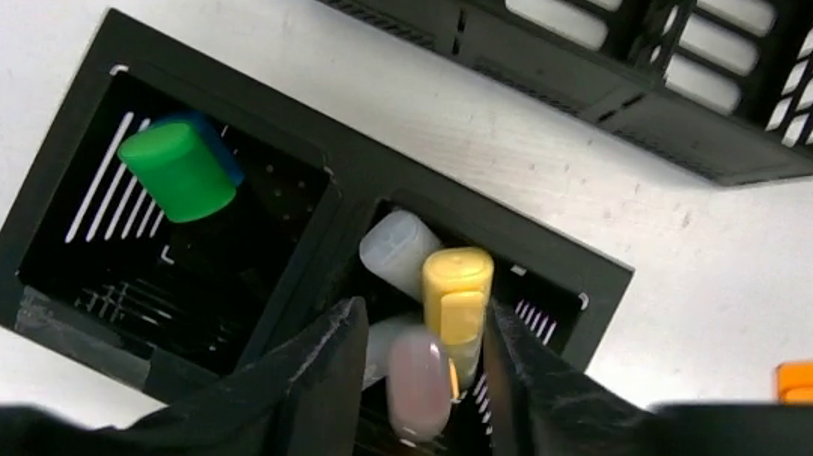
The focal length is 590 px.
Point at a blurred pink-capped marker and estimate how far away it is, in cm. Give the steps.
Location: (417, 390)
Edges: (411, 325), (424, 441)
Apparent size = sqrt((424 - 411)^2 + (441 - 325)^2) = 117 px
True size ≈ 4.0 cm
Depth = focal length * true size / apparent size = 590 * 4.0 / 117 = 20.2 cm
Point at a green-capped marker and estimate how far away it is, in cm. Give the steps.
Location: (179, 167)
Edges: (146, 129), (212, 213)
Apparent size = sqrt((212 - 146)^2 + (213 - 129)^2) = 107 px
True size ≈ 3.6 cm
Depth = focal length * true size / apparent size = 590 * 3.6 / 107 = 19.9 cm
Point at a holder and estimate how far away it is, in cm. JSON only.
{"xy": [351, 167], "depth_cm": 18.9}
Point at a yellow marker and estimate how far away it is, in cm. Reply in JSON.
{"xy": [456, 291], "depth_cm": 19.3}
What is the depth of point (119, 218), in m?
0.232
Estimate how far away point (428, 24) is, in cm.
27.9
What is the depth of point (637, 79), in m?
0.236
